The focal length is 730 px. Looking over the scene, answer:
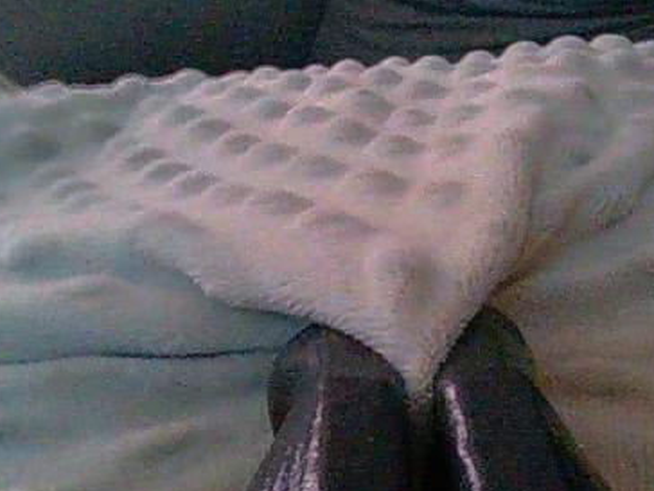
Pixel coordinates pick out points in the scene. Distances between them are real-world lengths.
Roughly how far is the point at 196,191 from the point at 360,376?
2.94 inches

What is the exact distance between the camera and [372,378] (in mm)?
74

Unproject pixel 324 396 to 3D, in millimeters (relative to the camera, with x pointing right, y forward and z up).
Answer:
(0, 71, -15)

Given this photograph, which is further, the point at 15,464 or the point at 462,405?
the point at 15,464

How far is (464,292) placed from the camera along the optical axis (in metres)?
0.09

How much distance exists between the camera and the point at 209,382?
0.11 meters

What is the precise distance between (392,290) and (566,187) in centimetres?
5.4

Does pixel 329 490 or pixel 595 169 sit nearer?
pixel 329 490

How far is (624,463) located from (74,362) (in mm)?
78

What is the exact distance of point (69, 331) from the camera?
0.355 feet

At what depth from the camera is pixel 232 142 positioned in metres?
0.16

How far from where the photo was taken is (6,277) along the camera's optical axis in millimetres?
117

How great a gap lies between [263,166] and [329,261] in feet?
0.17

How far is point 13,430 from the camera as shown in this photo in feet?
0.33

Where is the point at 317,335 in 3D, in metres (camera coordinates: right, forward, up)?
(-0.001, 0.091, -0.011)

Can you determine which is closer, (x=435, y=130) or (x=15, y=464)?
(x=15, y=464)

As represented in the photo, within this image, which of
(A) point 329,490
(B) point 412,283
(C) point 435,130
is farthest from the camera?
(C) point 435,130

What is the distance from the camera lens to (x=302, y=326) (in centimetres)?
10.1

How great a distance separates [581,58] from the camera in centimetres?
17.6

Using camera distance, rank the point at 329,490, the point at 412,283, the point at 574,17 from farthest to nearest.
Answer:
the point at 574,17
the point at 412,283
the point at 329,490

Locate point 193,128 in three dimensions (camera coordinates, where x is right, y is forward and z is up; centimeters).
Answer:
(-3.0, 16.9, 2.6)

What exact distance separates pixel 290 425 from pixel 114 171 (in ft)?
0.34

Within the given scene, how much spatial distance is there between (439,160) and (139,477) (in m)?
0.08
